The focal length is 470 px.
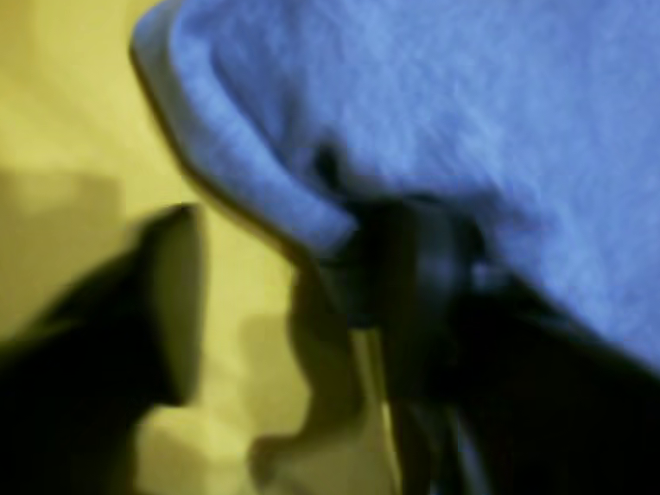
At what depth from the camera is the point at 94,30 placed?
0.10 meters

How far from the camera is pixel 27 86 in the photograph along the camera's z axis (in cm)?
9.2

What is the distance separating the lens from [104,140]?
0.313ft

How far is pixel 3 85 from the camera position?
0.298ft

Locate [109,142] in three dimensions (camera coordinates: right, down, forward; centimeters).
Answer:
(-4.6, -2.2, 9.6)

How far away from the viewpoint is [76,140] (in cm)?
9.4

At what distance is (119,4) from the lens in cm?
10.0

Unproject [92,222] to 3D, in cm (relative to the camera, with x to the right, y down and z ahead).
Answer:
(-4.8, -0.5, 9.2)

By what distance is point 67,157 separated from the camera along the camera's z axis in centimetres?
9.3

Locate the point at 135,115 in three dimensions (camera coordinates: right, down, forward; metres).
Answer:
(-0.041, -0.028, 0.098)

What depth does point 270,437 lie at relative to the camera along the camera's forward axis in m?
0.10

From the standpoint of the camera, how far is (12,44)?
0.303 feet
